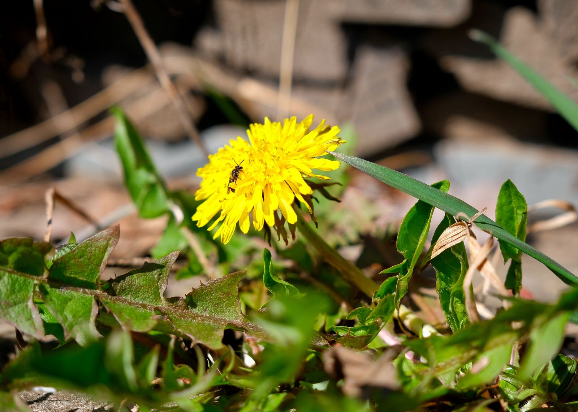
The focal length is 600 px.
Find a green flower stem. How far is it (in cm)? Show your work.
Location: (337, 259)
Edge pixels: (297, 223), (372, 293)
Size in the image = sqrt((372 - 297)^2 + (293 - 223)^2) = 103 px
True size: about 2.6 cm
Distance from the camera = focal length * true size / size in the image = 600 * 2.6 / 103 = 15.1 cm
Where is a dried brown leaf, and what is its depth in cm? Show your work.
Location: (450, 237)
Edge pixels: (430, 258), (467, 224)
Size in the image = sqrt((467 - 430)^2 + (258 - 224)^2) = 50 px
True size: about 1.1 cm
Distance from the camera = focal length * true size / size in the image = 600 * 1.1 / 50 = 13.2 cm
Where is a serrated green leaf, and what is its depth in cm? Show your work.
Location: (414, 239)
Edge pixels: (395, 305), (433, 183)
Size in the image = sqrt((433 - 395)^2 + (305 - 183)^2) = 128 px
True size: about 2.9 cm
Distance from the camera = focal length * true size / size in the image = 600 * 2.9 / 128 = 13.6 cm
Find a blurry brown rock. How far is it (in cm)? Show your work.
Location: (380, 100)
Edge pixels: (378, 47), (381, 149)
Size in the image = sqrt((381 - 378)^2 + (149 - 47)^2) = 102 px
True size: about 5.6 cm
Distance from the camera = focal length * true size / size in the image = 600 * 5.6 / 102 = 32.9 cm
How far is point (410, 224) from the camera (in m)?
0.14
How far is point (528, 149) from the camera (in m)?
0.34
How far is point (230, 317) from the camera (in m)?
0.14
